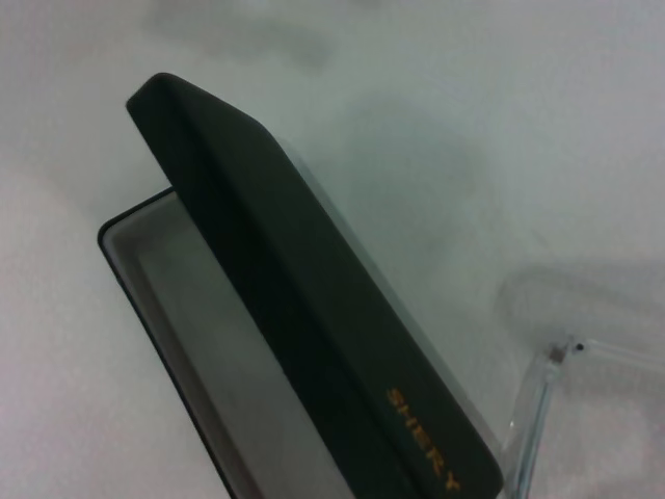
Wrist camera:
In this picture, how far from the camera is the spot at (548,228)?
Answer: 25.2 centimeters
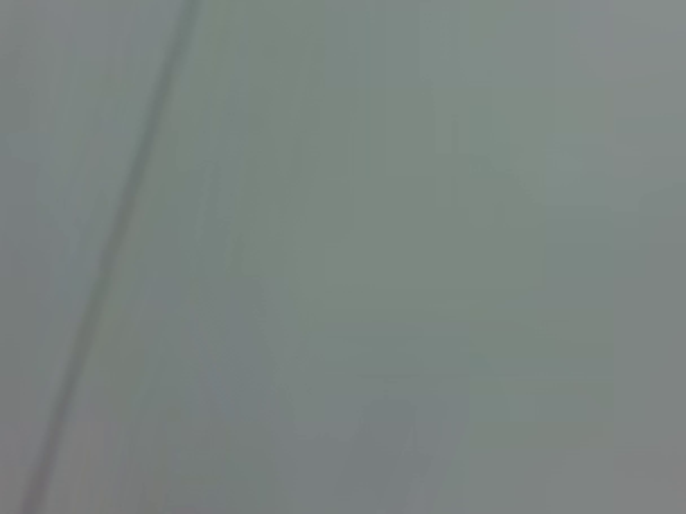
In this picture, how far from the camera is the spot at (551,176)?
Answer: 42.6 centimeters
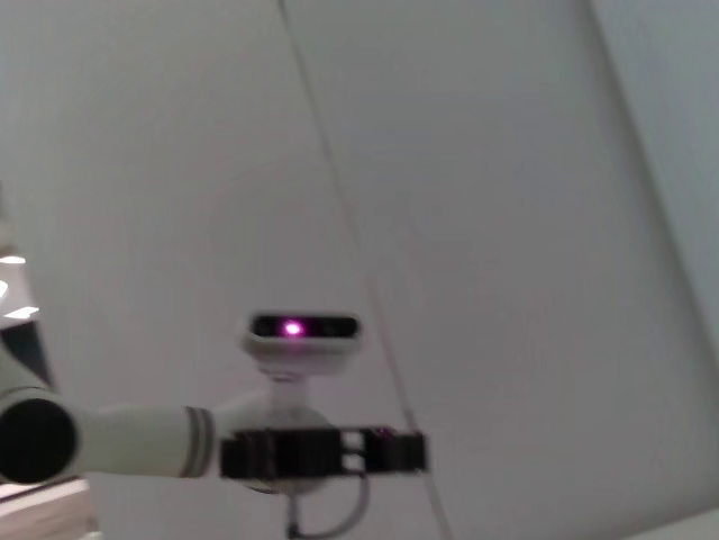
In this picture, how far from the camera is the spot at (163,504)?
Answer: 75.4 centimeters
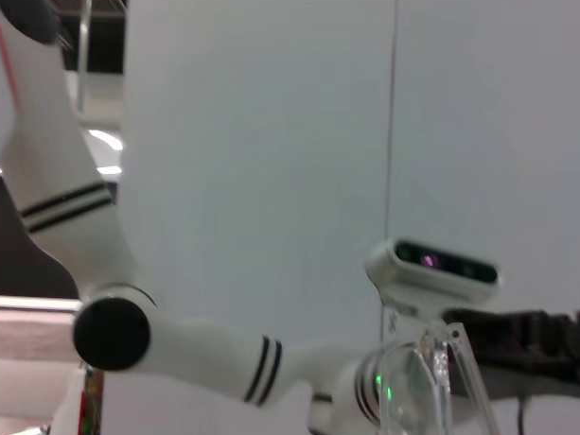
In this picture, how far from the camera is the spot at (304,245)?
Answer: 77.8 centimeters
